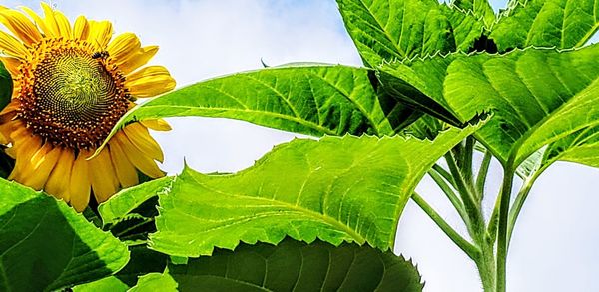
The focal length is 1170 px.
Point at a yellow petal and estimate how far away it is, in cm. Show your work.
Location: (80, 182)
Endpoints: (78, 211), (82, 151)
Span in the image = √((82 − 78)² + (211 − 151)²) = 60 px
True span ≈ 6.2 cm
Distance from the camera = focal length × true span / span in the image = 1170 × 6.2 / 60 = 120.9 cm
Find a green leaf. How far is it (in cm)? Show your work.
Location: (299, 193)
Endpoints: (150, 238), (476, 127)
Span in the image = √((476 − 150)² + (238 − 127)²) = 344 px
True span ≈ 23.7 cm
Distance from the camera = focal length × true span / span in the image = 1170 × 23.7 / 344 = 80.6 cm
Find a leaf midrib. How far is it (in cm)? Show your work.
Location: (296, 208)
Endpoints: (192, 178), (365, 240)
Span in the image = √((365 − 192)² + (240 − 178)²) = 184 px
True span ≈ 13.5 cm
Distance from the camera = focal length × true span / span in the image = 1170 × 13.5 / 184 = 85.8 cm
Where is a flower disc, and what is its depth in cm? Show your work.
Location: (71, 96)
Endpoints: (26, 65), (112, 126)
Span in the image = √((112 − 26)² + (126 − 65)²) = 105 px
True span ≈ 11.9 cm
Distance from the camera = focal length × true span / span in the image = 1170 × 11.9 / 105 = 132.6 cm
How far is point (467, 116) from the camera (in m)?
0.879
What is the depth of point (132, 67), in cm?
133.2
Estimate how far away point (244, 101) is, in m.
0.886
